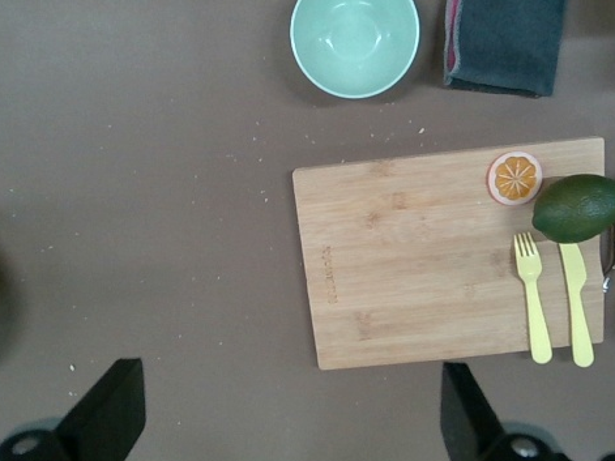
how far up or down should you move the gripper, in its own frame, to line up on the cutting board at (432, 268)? Down: 0.071 metres.
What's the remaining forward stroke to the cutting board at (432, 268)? About 0.386 metres.
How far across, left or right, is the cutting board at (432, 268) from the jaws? Right: 0.126 metres.
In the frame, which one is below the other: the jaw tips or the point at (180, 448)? The point at (180, 448).
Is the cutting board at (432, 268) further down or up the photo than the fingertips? Up.
